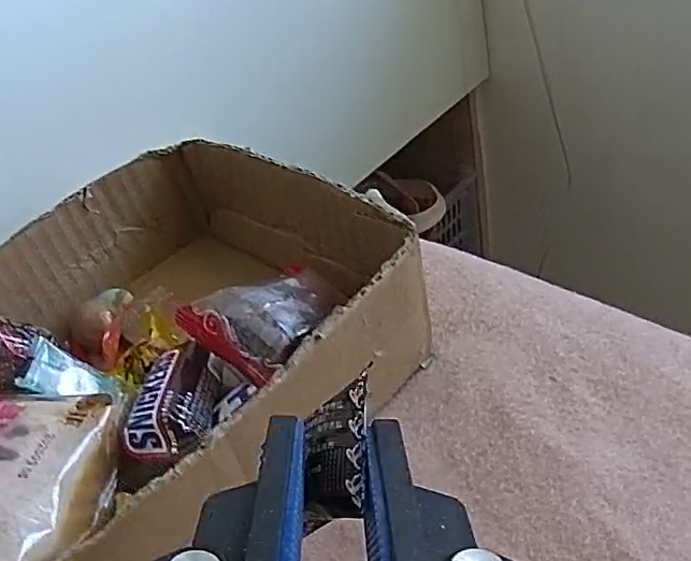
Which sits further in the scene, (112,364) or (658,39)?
(658,39)

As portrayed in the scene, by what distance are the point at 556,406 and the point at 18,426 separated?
0.198 m

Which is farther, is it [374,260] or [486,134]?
[486,134]

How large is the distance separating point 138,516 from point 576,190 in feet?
2.140

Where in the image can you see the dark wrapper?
[337,452]

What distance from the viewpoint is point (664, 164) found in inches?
24.18

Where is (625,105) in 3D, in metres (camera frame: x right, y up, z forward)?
(0.282, 0.174, 0.608)

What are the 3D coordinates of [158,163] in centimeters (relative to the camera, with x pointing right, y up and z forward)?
(-9.6, 6.0, 32.8)

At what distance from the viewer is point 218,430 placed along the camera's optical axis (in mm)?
182

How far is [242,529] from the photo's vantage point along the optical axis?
9.1cm

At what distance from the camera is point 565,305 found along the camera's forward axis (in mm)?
274

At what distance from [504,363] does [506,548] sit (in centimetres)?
7.8

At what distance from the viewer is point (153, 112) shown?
0.422 meters

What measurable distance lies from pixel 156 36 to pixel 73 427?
0.284 m

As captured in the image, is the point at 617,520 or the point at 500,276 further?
the point at 500,276

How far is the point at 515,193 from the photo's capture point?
77.8 centimetres

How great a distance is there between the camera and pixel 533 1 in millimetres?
613

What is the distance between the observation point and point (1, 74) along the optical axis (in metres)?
0.330
